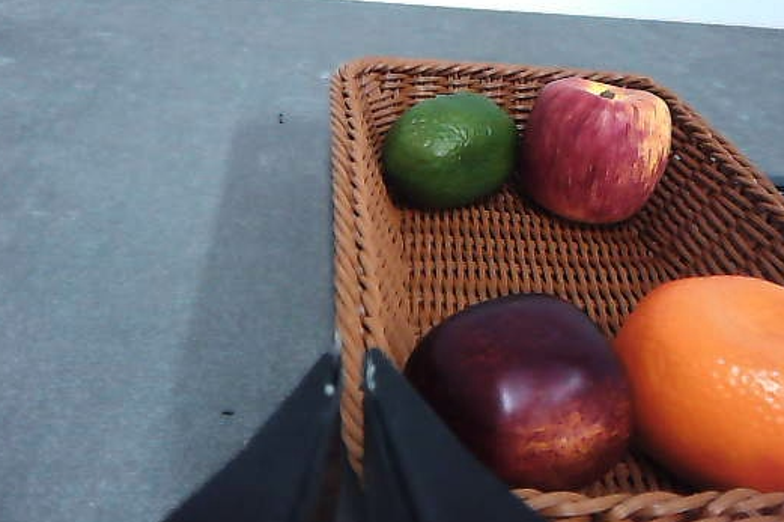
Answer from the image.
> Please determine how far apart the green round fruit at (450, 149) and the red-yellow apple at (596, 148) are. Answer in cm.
6.9 cm
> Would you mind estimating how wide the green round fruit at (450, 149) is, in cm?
7.2 cm
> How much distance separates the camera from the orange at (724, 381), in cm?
20.3 cm
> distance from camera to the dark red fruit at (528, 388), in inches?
7.6 in
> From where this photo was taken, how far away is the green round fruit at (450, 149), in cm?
33.3 cm
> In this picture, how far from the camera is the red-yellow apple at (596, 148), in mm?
326 mm
